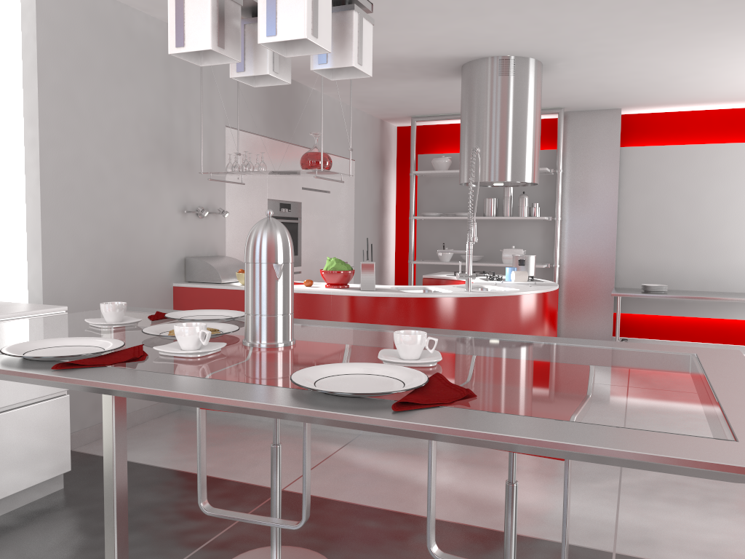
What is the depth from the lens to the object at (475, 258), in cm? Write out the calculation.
Edges: (460, 257), (483, 257)
Physical size parallel to the image plane ~ 26.0 cm
Size in pixels = 483 - 460 = 23 px
Focal length ~ 650 px
Distance from the camera = focal length * physical size / size in pixels = 650 * 26.0 / 23 = 734.8 cm
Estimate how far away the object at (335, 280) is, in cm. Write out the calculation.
Edges: (320, 272), (354, 272)
Physical size parallel to the image plane ~ 22.7 cm
Size in pixels = 354 - 320 = 34 px
Distance from the camera = focal length * physical size / size in pixels = 650 * 22.7 / 34 = 434.0 cm
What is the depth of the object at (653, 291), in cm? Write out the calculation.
Edges: (641, 291), (667, 290)
Physical size parallel to the image plane ~ 26.3 cm
Size in pixels = sqrt((667 - 641)**2 + (291 - 290)**2) = 26 px
Distance from the camera = focal length * physical size / size in pixels = 650 * 26.3 / 26 = 657.5 cm
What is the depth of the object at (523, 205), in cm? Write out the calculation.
Edges: (524, 192), (523, 217)
Physical size parallel to the image plane ~ 26.3 cm
Size in pixels = sqrt((524 - 523)**2 + (217 - 192)**2) = 25 px
Distance from the camera = focal length * physical size / size in pixels = 650 * 26.3 / 25 = 683.8 cm
